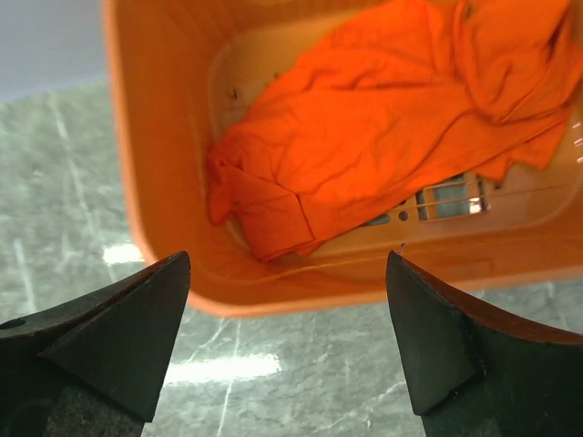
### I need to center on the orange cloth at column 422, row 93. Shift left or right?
From what I can see, right.

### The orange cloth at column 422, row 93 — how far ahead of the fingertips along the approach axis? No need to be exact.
0.21 m along the approach axis.

